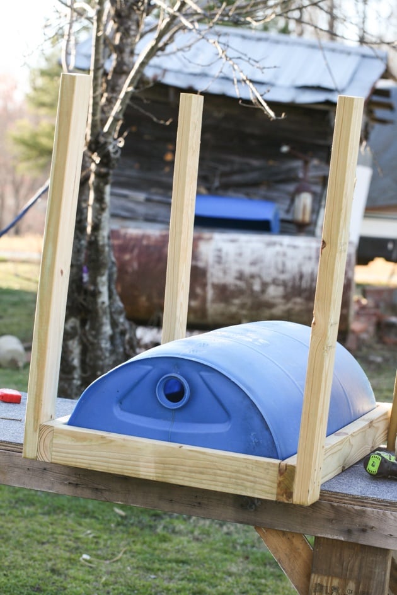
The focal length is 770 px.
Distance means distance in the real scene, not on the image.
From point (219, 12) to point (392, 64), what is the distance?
54.3 feet

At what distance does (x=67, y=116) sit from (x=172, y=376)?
2.90ft

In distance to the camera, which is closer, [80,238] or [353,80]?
[80,238]

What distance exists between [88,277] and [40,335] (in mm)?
3526

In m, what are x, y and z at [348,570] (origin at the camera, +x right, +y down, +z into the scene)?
(0.47, 0.85, 2.42)

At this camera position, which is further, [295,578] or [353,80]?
[353,80]

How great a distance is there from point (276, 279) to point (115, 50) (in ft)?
12.0

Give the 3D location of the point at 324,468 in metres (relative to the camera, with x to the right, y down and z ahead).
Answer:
(0.40, 0.55, 2.47)

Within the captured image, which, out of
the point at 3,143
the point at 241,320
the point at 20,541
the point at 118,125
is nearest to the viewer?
the point at 20,541

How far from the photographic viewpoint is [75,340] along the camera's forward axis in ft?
19.6

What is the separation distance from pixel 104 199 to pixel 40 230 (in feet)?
62.4

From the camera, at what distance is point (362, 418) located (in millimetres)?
3080

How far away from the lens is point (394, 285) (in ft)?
57.3

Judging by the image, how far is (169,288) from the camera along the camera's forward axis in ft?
10.8

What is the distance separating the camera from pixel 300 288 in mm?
8617

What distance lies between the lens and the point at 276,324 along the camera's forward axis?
134 inches

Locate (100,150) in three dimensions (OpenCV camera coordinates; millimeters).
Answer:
(-694, -1040, 5484)

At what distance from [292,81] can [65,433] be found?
811 centimetres

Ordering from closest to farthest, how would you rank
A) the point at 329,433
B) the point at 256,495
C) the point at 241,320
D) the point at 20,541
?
the point at 256,495 → the point at 329,433 → the point at 20,541 → the point at 241,320

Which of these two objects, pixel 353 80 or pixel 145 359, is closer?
pixel 145 359

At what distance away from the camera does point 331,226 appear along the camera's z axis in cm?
222

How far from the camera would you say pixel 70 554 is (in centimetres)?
434

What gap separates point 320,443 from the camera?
2.27 m
